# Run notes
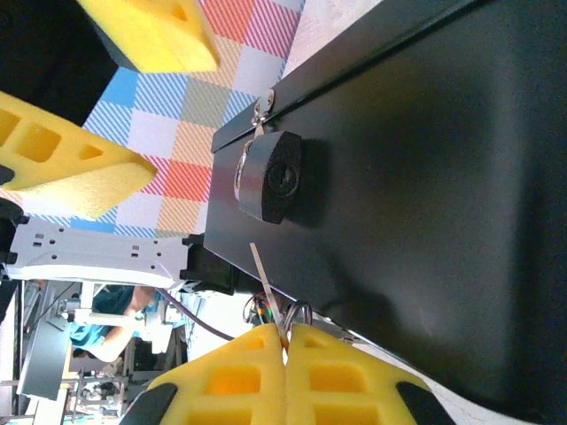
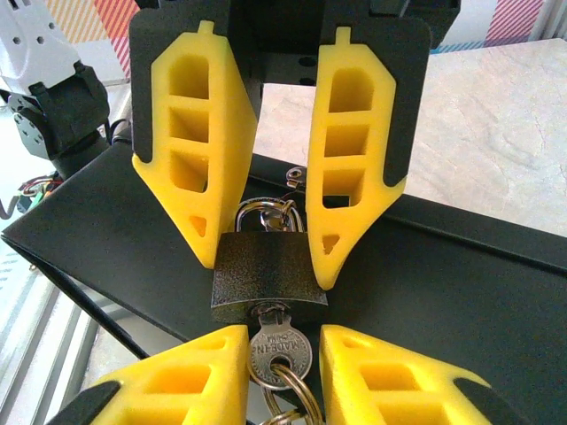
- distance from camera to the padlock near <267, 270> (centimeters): 10
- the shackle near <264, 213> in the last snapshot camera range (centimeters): 13
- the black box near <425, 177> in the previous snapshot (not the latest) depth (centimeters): 7
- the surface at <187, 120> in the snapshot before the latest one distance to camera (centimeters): 71
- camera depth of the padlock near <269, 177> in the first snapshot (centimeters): 12
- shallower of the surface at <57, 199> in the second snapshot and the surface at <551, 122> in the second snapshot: surface at <57, 199> in the second snapshot
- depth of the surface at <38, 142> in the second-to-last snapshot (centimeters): 10
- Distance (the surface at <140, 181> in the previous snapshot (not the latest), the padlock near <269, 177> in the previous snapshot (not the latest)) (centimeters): 4
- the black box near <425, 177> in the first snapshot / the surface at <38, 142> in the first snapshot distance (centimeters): 11
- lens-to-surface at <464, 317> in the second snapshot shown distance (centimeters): 10
